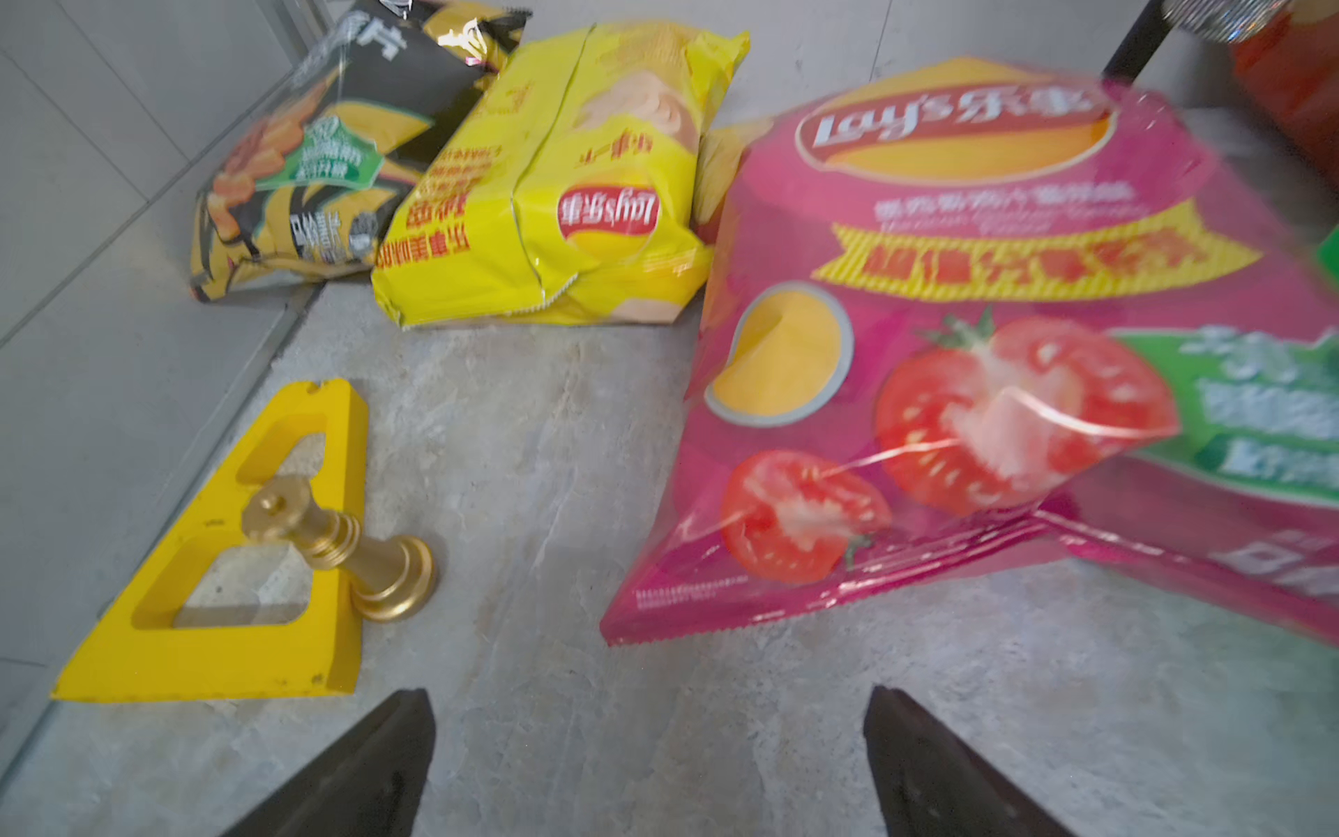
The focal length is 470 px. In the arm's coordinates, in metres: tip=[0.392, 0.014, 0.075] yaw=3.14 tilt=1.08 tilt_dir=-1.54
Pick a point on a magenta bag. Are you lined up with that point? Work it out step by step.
Magenta bag: pixel (1015, 344)
Spot straight below the gripper: (667, 730)
Error right in the image ≈ 0.080 m
Error up in the image ≈ 0.058 m
Image right, in the arm's axes = (cos(yaw), sin(yaw)) = (cos(3.14), sin(3.14)) = (-1.000, 0.002)
Image up, in the arm's axes = (-sin(yaw), cos(yaw)) = (-0.002, -1.000)
Move = error right × image right + error up × image up = 0.080 × (-1.000, 0.002) + 0.058 × (-0.002, -1.000) = (-0.080, -0.058) m
Target = tip + move = (0.392, 0.014) + (-0.080, -0.058) = (0.312, -0.044) m
Length of the move = √((-0.080)² + (-0.058)²) = 0.099 m
Lined up (within 0.02 m)? 0.099 ≥ 0.02, so no
